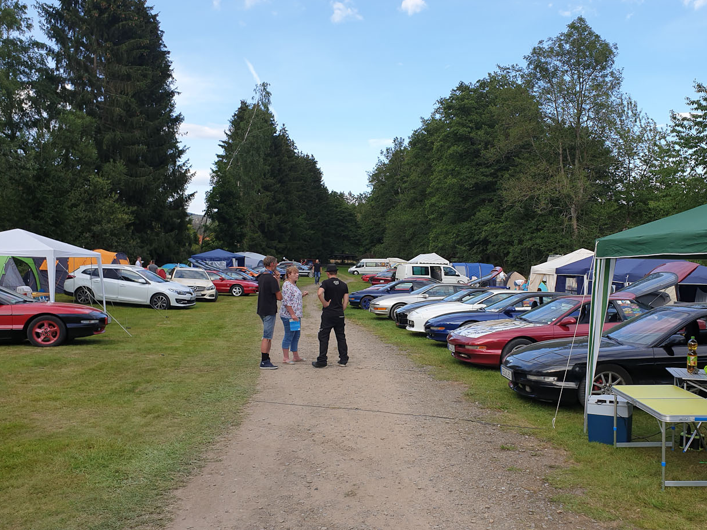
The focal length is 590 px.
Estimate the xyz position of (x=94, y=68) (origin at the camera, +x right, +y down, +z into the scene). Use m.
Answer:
(-16.38, -12.41, 38.60)

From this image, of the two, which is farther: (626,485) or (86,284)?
(86,284)

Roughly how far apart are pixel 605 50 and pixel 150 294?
29140mm

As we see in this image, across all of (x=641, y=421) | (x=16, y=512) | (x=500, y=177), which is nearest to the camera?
(x=16, y=512)

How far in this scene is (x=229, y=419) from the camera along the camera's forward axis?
708 centimetres

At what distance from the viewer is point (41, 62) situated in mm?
36485

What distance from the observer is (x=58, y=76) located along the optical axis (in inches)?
1472

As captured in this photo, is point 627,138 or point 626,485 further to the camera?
point 627,138

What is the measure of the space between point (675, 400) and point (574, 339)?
7.06ft

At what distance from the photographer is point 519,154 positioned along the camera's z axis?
138 feet

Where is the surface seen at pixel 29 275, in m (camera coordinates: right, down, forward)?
(-12.58, 0.41, 23.65)

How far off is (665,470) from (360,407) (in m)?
3.75

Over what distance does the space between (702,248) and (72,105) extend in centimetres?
3998

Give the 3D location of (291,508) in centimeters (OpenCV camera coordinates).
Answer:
(-47, 185, 445)

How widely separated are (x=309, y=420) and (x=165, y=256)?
3823 cm

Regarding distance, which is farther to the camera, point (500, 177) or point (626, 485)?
point (500, 177)

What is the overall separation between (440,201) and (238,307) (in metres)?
29.4

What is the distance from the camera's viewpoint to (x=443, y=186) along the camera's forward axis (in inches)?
1923

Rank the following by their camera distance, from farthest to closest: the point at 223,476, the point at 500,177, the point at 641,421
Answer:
the point at 500,177 → the point at 641,421 → the point at 223,476

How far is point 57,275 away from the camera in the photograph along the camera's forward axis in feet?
77.0

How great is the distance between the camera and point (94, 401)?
7807 mm

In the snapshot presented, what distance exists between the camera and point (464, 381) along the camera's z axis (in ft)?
31.5

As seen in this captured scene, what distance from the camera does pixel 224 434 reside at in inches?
255
